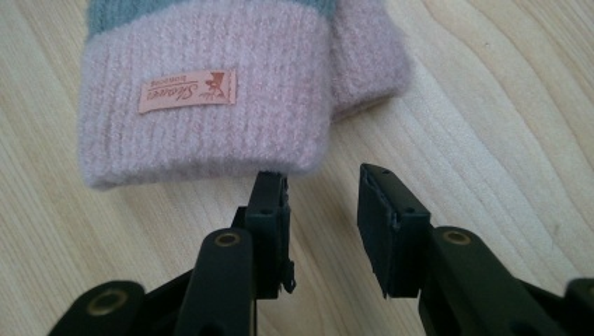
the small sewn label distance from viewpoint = 8.5 cm
